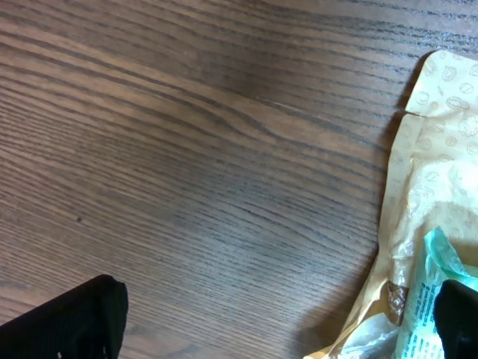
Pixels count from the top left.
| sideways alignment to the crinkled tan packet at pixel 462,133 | 8.3 centimeters right |
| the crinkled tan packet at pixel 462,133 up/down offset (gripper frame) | 2.8 centimeters up |
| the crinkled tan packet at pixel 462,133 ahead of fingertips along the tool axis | 6.6 centimeters |
